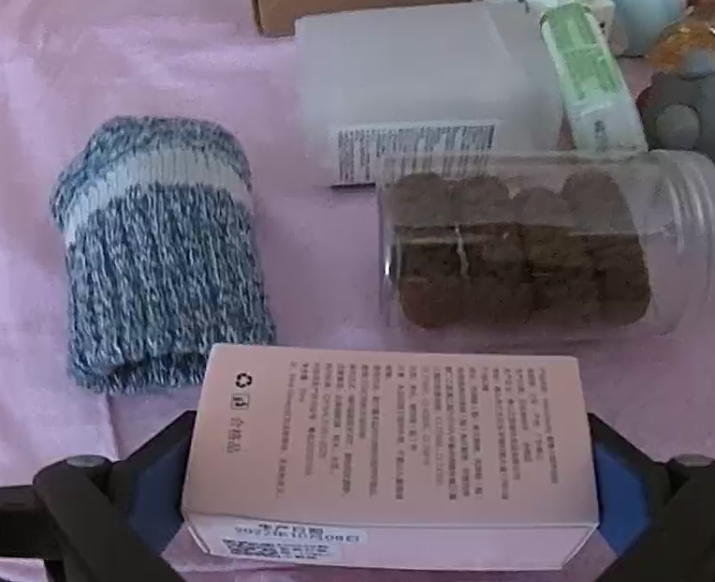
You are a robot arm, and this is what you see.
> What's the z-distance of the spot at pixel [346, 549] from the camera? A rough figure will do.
12 centimetres
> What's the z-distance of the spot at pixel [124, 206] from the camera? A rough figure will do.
17 centimetres
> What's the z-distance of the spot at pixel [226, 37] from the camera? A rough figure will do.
29 centimetres
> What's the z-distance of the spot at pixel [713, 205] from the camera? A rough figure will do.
16 centimetres
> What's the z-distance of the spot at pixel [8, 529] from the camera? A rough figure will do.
9 centimetres
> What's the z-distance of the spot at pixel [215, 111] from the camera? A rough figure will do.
26 centimetres
